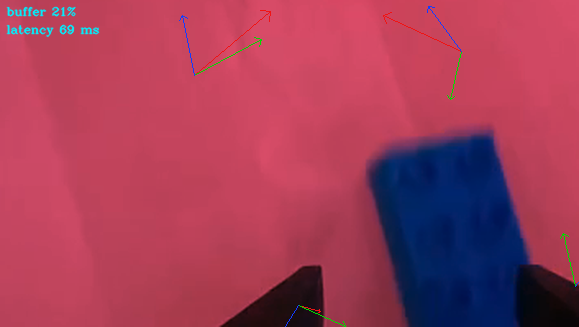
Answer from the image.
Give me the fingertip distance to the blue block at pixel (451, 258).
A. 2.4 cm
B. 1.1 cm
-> A
